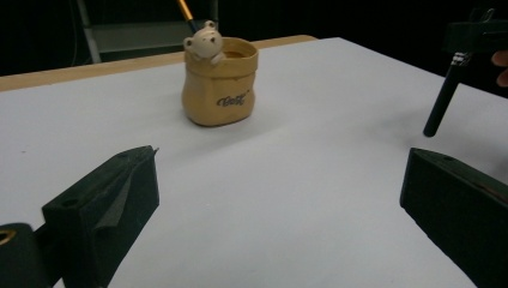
(1) How wide must the gripper open to fit around the cup (centimeters)? Digits only.
Solution: 7.1
(2) Where along the depth axis is the cup, counting from the camera (centimeters)? Digits only.
Solution: 25.9
